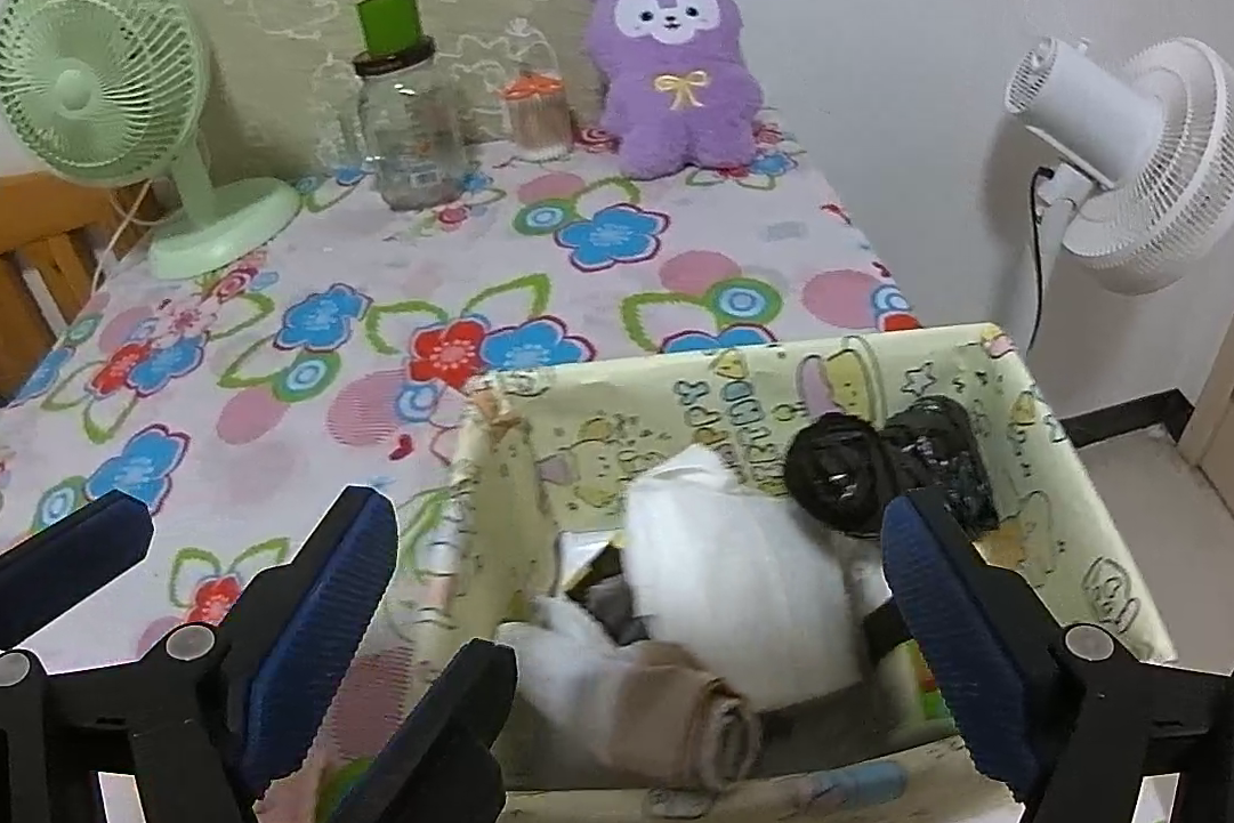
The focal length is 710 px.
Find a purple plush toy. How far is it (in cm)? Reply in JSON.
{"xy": [664, 29], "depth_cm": 56.2}
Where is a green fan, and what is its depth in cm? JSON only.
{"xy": [101, 70], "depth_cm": 39.9}
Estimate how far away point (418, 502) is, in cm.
32.8
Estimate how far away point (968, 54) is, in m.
0.69
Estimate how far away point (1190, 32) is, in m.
0.67
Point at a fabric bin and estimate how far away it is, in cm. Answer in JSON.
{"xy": [550, 445], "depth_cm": 25.8}
